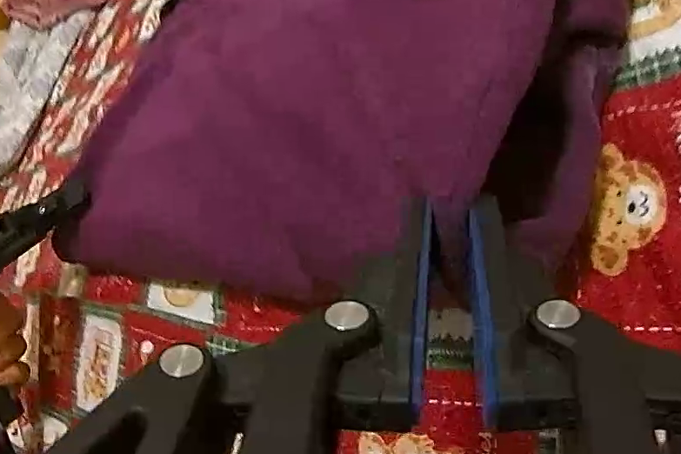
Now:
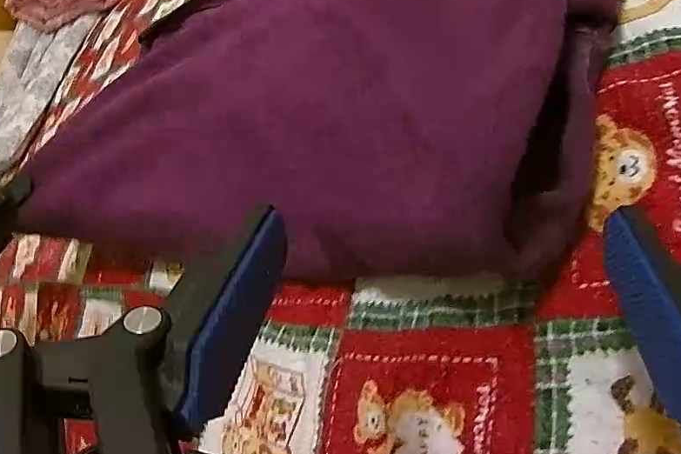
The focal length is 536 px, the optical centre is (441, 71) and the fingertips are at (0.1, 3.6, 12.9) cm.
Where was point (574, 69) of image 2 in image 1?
[574, 89]
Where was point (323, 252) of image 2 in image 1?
[305, 273]
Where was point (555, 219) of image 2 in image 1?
[544, 253]
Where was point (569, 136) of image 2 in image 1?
[565, 164]
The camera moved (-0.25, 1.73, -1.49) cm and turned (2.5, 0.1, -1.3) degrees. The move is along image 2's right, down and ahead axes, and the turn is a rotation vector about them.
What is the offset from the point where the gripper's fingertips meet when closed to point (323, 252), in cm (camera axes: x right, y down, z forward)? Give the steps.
Same point in image 1: (305, 273)
Lens distortion: too large to triangulate
Depth ≈ 19.9 cm
Right of the camera ≈ -4.6 cm
Down from the camera ≈ 7.1 cm
Offset = (right, down, depth) − fingertips = (-4.6, 7.1, 19.9) − (0.1, 3.6, 12.9) = (-4.7, 3.5, 7.0) cm
Would closing now pinch that exact spot? no
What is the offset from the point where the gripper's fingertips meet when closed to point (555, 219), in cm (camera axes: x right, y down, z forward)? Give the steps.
Same point in image 1: (544, 253)
Lens distortion: too large to triangulate
Depth ≈ 15.6 cm
Right of the camera ≈ 3.5 cm
Down from the camera ≈ 4.5 cm
Offset = (right, down, depth) − fingertips = (3.5, 4.5, 15.6) − (0.1, 3.6, 12.9) = (3.4, 0.9, 2.7) cm
Would closing now pinch that exact spot? no
